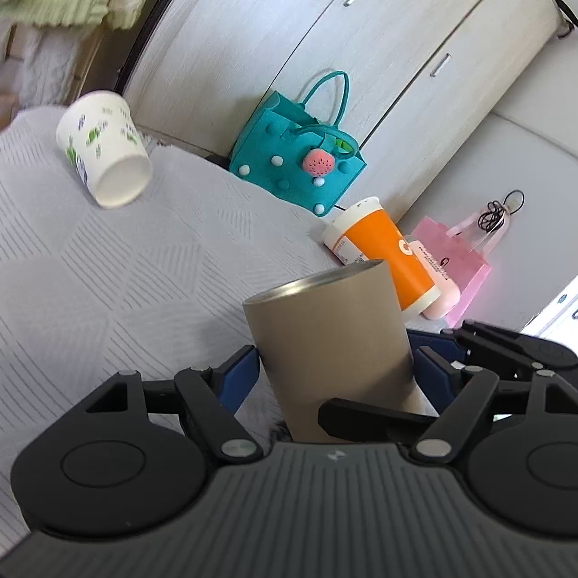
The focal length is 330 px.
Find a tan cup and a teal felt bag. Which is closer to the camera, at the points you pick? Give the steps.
Tan cup: pixel (328, 334), depth ≈ 12.5 cm
Teal felt bag: pixel (301, 159), depth ≈ 74.5 cm
Comparison: 12.5 < 74.5
Closer: tan cup
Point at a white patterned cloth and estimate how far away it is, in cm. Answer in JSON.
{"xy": [84, 291], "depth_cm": 15.3}
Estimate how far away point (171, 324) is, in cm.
18.3
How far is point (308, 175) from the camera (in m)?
0.78
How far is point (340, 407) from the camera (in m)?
0.12
